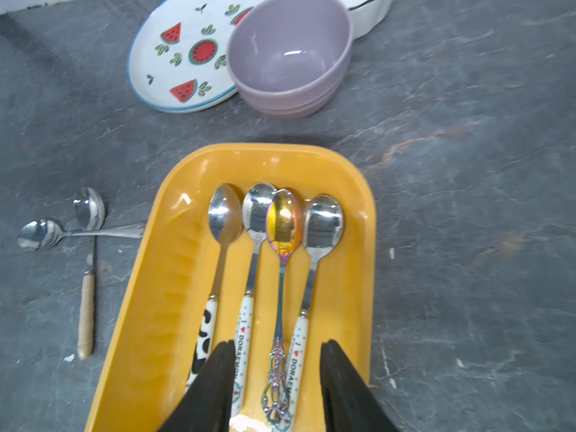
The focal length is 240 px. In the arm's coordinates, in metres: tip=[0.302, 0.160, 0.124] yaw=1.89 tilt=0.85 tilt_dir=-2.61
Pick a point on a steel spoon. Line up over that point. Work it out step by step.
Steel spoon: pixel (224, 204)
Spot straight below the gripper: (308, 334)
Gap right in the image ≈ -0.073 m
Gap up in the image ≈ 0.102 m
Image right, in the arm's axes = (cos(yaw), sin(yaw)) = (cos(1.89), sin(1.89)) = (-0.314, 0.949)
Image up, in the arm's axes = (-sin(yaw), cos(yaw)) = (-0.949, -0.314)
Move = gap right × image right + gap up × image up = -0.073 × (-0.314, 0.949) + 0.102 × (-0.949, -0.314) = (-0.074, -0.101) m
Target = tip + move = (0.302, 0.160) + (-0.074, -0.101) = (0.228, 0.059) m
Distance to move = √((-0.074)² + (-0.101)²) = 0.125 m
Lined up before the move (within 0.02 m)? 0.125 ≥ 0.02, so no
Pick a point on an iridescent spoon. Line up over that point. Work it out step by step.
Iridescent spoon: pixel (284, 228)
Spot straight below the gripper: (308, 334)
Gap right in the image ≈ -0.016 m
Gap up in the image ≈ 0.078 m
Image right, in the arm's axes = (cos(yaw), sin(yaw)) = (cos(1.89), sin(1.89)) = (-0.314, 0.949)
Image up, in the arm's axes = (-sin(yaw), cos(yaw)) = (-0.949, -0.314)
Move = gap right × image right + gap up × image up = -0.016 × (-0.314, 0.949) + 0.078 × (-0.949, -0.314) = (-0.069, -0.040) m
Target = tip + move = (0.302, 0.160) + (-0.069, -0.040) = (0.233, 0.120) m
Distance to move = √((-0.069)² + (-0.040)²) = 0.080 m
Lined up before the move (within 0.02 m)? 0.080 ≥ 0.02, so no
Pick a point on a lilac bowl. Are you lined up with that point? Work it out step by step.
Lilac bowl: pixel (289, 42)
Spot straight below the gripper: (308, 334)
Gap right in the image ≈ -0.007 m
Gap up in the image ≈ 0.260 m
Image right, in the arm's axes = (cos(yaw), sin(yaw)) = (cos(1.89), sin(1.89)) = (-0.314, 0.949)
Image up, in the arm's axes = (-sin(yaw), cos(yaw)) = (-0.949, -0.314)
Move = gap right × image right + gap up × image up = -0.007 × (-0.314, 0.949) + 0.260 × (-0.949, -0.314) = (-0.245, -0.088) m
Target = tip + move = (0.302, 0.160) + (-0.245, -0.088) = (0.057, 0.072) m
Distance to move = √((-0.245)² + (-0.088)²) = 0.260 m
Lined up (within 0.02 m)? 0.260 ≥ 0.02, so no
